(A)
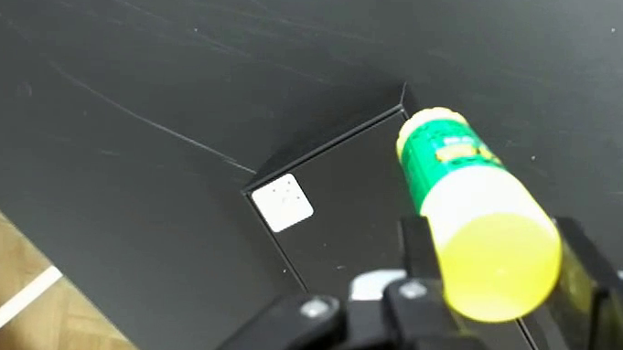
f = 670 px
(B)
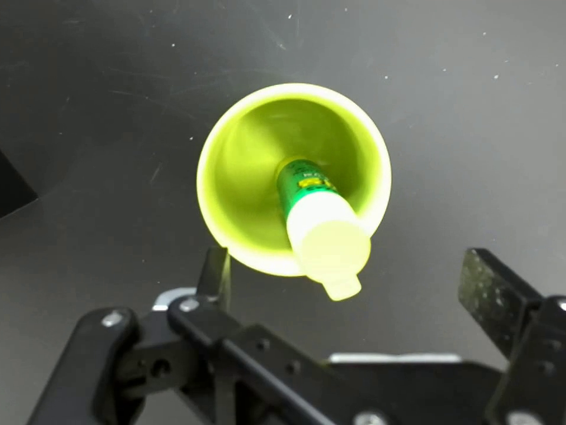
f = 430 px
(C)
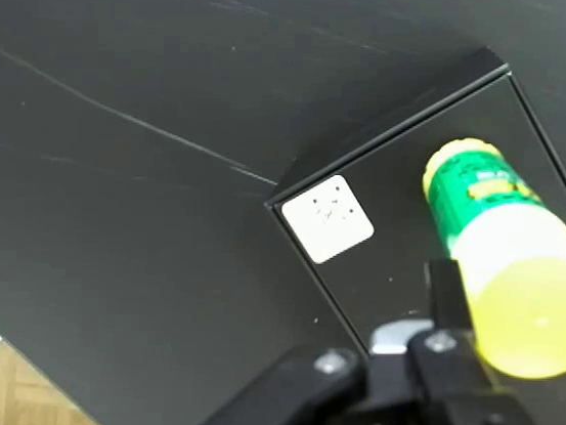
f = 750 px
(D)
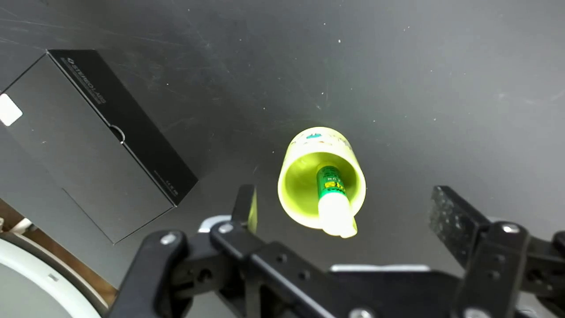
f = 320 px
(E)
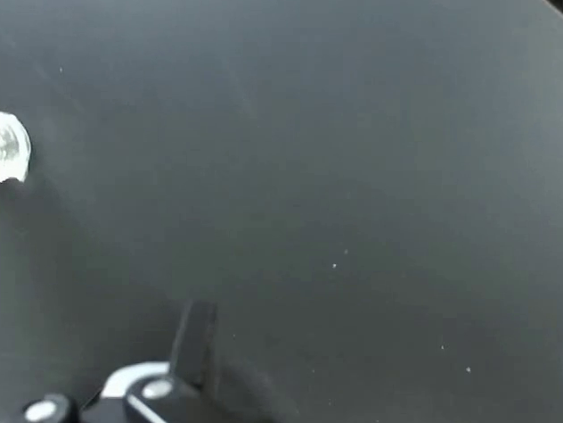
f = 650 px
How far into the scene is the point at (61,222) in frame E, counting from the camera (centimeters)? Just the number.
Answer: 49.6
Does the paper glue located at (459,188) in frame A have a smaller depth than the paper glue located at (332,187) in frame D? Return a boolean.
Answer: True
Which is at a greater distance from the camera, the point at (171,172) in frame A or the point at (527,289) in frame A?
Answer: point at (171,172) in frame A
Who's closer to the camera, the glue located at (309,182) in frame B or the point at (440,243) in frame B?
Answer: glue located at (309,182) in frame B
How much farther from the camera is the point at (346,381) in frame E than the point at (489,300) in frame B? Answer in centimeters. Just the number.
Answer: 33.9
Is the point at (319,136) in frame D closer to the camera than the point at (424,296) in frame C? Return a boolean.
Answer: False
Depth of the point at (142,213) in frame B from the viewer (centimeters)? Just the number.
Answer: 29.1
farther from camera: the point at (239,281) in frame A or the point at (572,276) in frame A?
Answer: point at (239,281) in frame A
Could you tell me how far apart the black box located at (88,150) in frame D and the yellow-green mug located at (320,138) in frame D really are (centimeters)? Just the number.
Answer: 24.7
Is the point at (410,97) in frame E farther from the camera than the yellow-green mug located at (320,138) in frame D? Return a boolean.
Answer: True
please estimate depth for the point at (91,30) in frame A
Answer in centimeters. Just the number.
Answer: 44.3
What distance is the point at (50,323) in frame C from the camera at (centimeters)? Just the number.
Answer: 40.3
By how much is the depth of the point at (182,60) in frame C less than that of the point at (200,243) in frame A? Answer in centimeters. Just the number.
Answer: 12.5
